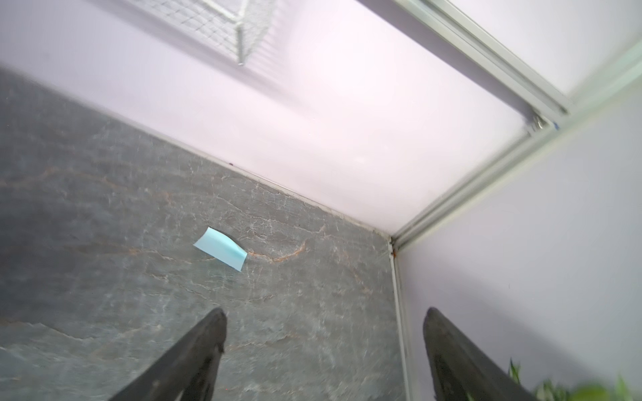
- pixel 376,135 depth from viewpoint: 41 cm
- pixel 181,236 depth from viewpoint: 36 cm
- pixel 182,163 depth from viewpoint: 44 cm
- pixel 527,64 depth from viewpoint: 32 cm
